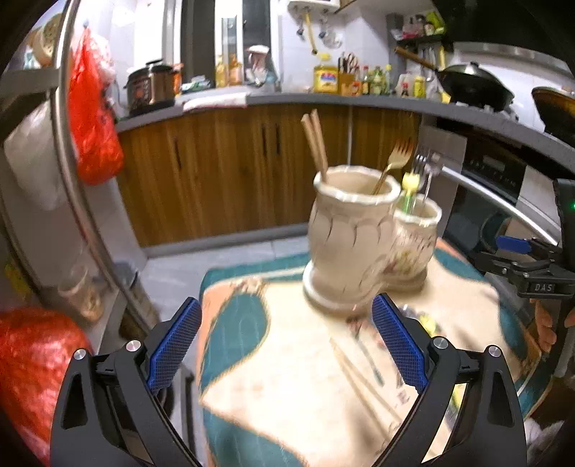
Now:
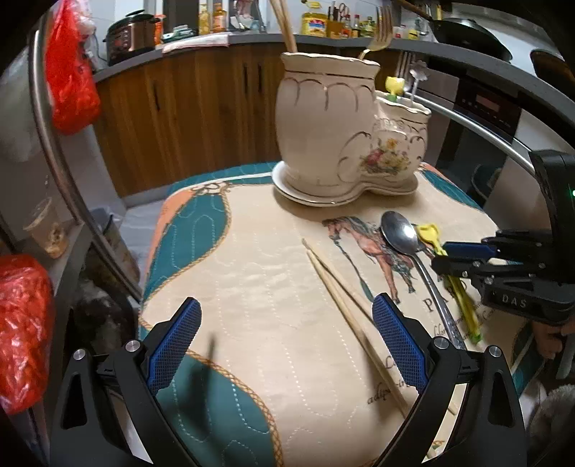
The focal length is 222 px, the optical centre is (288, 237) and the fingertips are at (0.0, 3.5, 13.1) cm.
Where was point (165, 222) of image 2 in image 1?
[210, 316]
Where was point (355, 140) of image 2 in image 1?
[375, 263]
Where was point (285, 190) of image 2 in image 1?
[315, 296]
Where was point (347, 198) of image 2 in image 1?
[366, 300]
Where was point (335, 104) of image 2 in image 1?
[361, 240]
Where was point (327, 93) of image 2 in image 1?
[355, 229]
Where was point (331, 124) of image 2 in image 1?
[357, 255]
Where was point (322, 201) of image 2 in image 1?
[346, 306]
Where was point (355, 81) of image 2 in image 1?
[378, 214]
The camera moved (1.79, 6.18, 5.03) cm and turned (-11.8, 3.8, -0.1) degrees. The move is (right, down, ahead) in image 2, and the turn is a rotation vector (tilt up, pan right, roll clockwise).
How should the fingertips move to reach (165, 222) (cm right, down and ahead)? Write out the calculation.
Same point in image 1: (210, 316)
Lens distortion: too large to triangulate
Depth by eye ≈ 21.3 cm
Right of the camera ≈ -13.3 cm
Down from the camera ≈ -1.6 cm
Offset = (right, down, depth) - fingertips = (-13.3, -1.6, 21.3) - (0.0, 3.5, 13.1) = (-13.3, -5.1, 8.2) cm
Would the fingertips close on that exact spot? no
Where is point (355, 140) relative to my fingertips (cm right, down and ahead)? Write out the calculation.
Same point in image 1: (375, 263)
Lens distortion: too large to triangulate
Depth by eye ≈ 16.2 cm
Right of the camera ≈ 5.4 cm
Down from the camera ≈ -7.9 cm
Offset = (right, down, depth) - fingertips = (5.4, -7.9, 16.2) - (0.0, 3.5, 13.1) = (5.4, -11.4, 3.1) cm
Would the fingertips close on that exact spot? no
